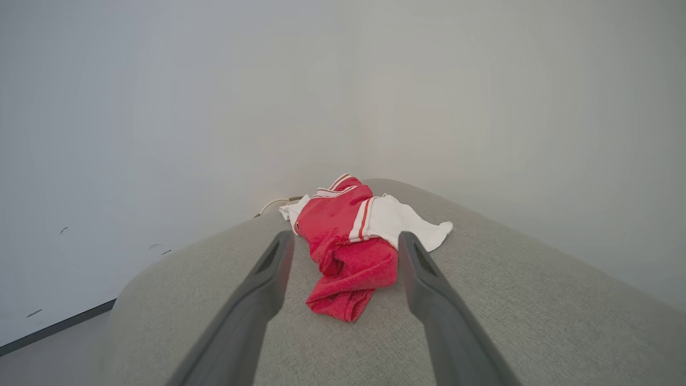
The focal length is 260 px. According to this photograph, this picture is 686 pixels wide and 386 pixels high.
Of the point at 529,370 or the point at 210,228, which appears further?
the point at 210,228

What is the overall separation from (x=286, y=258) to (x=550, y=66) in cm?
45.0

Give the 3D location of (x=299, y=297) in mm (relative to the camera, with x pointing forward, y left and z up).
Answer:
(285, 45, -114)

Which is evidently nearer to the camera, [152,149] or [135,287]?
[135,287]

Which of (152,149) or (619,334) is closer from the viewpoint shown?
(619,334)

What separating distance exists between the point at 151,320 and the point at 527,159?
1.868ft

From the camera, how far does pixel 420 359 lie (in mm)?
216

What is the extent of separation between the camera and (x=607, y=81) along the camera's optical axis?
0.32 meters

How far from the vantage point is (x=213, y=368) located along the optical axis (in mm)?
57

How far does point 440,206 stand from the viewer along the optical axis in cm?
42.7

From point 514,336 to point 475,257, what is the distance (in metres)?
0.10

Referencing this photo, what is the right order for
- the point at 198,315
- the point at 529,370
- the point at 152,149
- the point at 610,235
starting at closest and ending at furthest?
the point at 529,370
the point at 198,315
the point at 610,235
the point at 152,149

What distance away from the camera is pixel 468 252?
0.33m

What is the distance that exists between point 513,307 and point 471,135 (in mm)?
334

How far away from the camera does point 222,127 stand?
0.71m

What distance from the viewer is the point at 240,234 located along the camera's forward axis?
1.362 feet

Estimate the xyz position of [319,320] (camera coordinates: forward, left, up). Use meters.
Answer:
(0.259, 0.021, -0.126)

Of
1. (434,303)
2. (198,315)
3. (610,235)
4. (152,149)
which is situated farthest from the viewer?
(152,149)

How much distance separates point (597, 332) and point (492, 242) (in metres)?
0.14

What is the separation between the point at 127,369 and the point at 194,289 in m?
0.09

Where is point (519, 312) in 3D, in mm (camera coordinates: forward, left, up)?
(248, -169, -116)

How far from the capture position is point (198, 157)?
2.448ft

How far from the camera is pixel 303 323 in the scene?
258 mm
